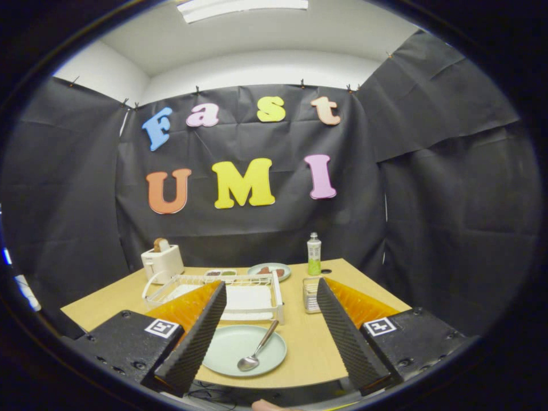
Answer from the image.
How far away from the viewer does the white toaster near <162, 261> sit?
About 62.4 centimetres.

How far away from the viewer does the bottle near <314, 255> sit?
About 73.3 centimetres.

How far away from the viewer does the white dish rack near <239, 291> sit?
About 58.5 centimetres.

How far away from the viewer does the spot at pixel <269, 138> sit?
About 105.7 centimetres.

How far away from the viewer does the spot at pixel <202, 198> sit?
About 100.7 centimetres.

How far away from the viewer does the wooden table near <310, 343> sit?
About 28.9 centimetres.

